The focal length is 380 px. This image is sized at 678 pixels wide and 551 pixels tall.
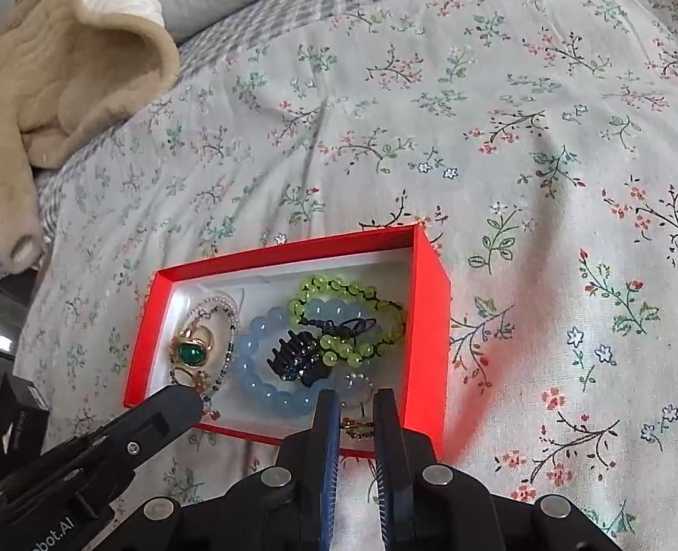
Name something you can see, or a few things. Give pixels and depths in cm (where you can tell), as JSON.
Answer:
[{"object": "beige fleece garment", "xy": [52, 57]}, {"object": "floral bedspread", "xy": [649, 256], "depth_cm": 15.4}]

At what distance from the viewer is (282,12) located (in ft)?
1.445

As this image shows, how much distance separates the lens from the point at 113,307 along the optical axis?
1.126 feet

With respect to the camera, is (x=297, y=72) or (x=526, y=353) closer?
(x=526, y=353)

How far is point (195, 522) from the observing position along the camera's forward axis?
6.5cm

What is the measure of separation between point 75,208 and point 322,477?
2.330 feet

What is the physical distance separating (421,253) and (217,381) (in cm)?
12.3

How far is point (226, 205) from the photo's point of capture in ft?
1.089

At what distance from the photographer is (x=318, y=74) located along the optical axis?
0.361 m

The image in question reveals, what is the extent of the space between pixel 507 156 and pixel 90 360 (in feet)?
1.340

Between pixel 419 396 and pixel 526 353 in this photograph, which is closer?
pixel 419 396

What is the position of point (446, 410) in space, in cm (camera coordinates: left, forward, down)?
(-5.2, 17.4, 6.5)

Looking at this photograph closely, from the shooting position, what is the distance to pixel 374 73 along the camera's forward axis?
1.119 feet

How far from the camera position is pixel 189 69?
467 millimetres

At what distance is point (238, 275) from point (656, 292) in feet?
0.754

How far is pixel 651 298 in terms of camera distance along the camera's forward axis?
146mm

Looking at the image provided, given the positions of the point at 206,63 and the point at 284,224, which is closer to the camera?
the point at 284,224

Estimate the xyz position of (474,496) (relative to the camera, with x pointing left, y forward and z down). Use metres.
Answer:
(-0.028, 0.067, 0.046)
